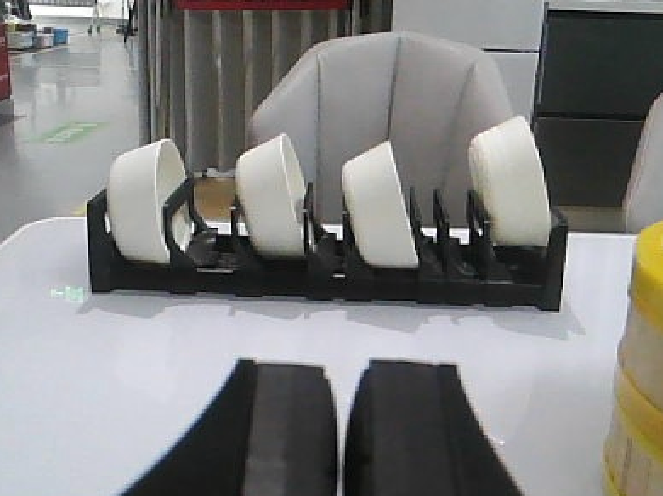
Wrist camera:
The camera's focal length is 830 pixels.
Input: Quick sanity check: pixel 70,332 more than 100 cm out from the camera?
(A) Yes
(B) No
Output: (B)
Input: Quick sanity check: the black dish rack at 327,264 more than 50 cm out from the camera?
(A) Yes
(B) No
Output: (A)
Input: Quick sanity check: pixel 395,179 more than 30 cm out from the camera?
(A) No
(B) Yes
Output: (B)
Input: Quick sanity check: pixel 235,287 more than 40 cm out from the camera?
(A) No
(B) Yes
Output: (B)
Input: Quick sanity check: pixel 442,106 more than 90 cm out from the camera?
(A) Yes
(B) No
Output: (A)
Input: Quick sanity check: pixel 651,386 more than 20 cm out from the camera?
(A) No
(B) Yes
Output: (B)
Input: What is the depth value of pixel 483,84?
(A) 292 cm
(B) 1155 cm
(C) 147 cm
(D) 581 cm
Output: (C)
